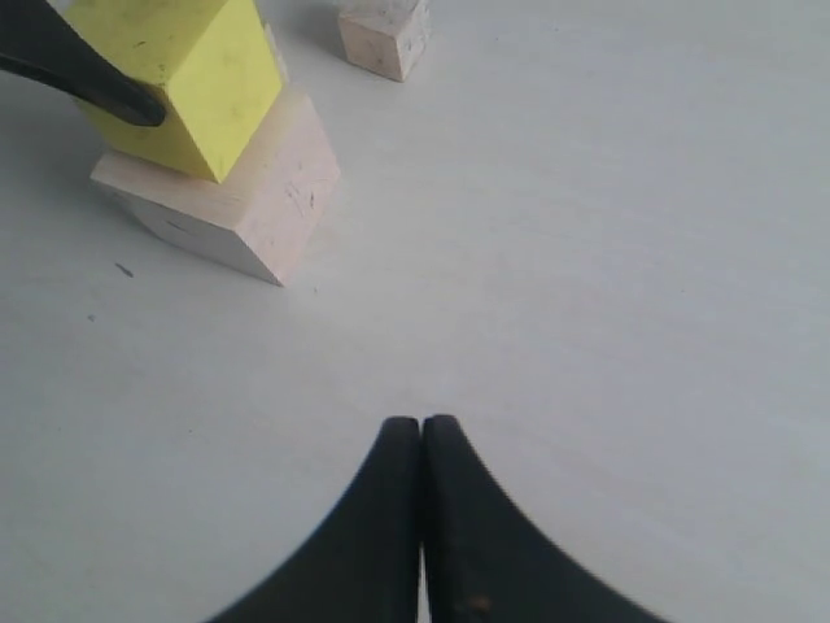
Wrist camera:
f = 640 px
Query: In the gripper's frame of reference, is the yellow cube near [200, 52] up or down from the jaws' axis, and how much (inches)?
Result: 2.8 inches up.
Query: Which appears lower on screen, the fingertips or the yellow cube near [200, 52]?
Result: The fingertips.
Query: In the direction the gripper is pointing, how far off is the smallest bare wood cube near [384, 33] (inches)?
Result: 11.6 inches.
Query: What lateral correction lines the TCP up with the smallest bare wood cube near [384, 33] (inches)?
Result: 0.6 inches to the left.
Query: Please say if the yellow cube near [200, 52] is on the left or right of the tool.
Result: Left.
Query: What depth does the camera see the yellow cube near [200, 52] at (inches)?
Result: 9.6 inches.
